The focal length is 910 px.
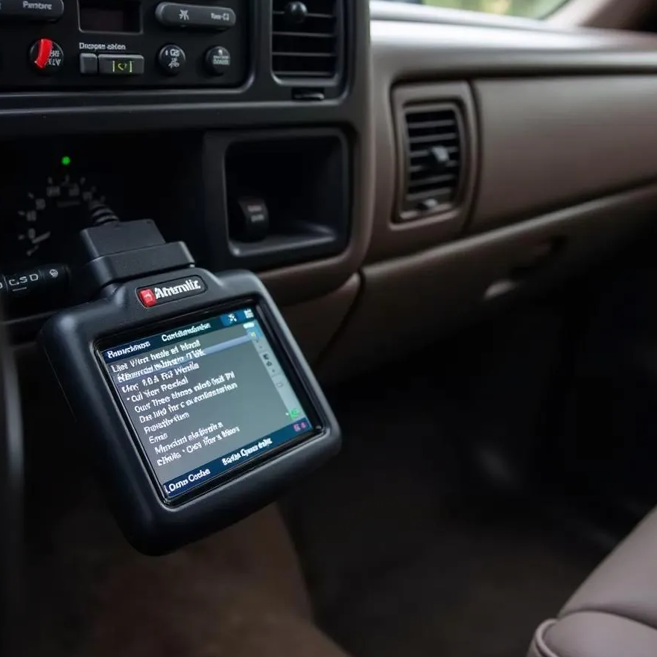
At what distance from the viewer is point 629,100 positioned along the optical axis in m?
1.40

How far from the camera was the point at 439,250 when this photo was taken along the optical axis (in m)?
1.17

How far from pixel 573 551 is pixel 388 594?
1.18 ft

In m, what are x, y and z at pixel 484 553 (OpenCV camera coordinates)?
(0.27, 0.38, 1.56)

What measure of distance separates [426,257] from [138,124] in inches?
21.1

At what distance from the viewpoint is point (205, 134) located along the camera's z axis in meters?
0.76

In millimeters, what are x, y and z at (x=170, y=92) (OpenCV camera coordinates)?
(-126, -187, 718)

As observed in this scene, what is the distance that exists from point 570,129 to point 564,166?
51mm

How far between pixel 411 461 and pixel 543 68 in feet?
2.45

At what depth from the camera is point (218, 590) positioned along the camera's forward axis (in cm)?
132

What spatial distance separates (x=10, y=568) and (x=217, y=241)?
0.47 meters

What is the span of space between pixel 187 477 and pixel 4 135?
27 cm

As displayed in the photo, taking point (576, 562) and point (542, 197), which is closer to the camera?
point (542, 197)

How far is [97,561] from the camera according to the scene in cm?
128

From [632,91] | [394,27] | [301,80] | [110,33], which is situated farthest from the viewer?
[632,91]

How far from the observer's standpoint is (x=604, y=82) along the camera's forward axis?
4.44 feet

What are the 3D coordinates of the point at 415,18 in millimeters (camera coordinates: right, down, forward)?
(122, -433, 1272)

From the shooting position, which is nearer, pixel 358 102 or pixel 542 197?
pixel 358 102

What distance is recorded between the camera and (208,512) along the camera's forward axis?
0.60 metres

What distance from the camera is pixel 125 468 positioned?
22.5 inches

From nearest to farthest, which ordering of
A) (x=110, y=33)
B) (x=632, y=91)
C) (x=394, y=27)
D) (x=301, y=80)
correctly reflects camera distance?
(x=110, y=33) < (x=301, y=80) < (x=394, y=27) < (x=632, y=91)

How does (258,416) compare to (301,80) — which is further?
(301,80)

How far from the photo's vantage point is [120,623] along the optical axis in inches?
48.5
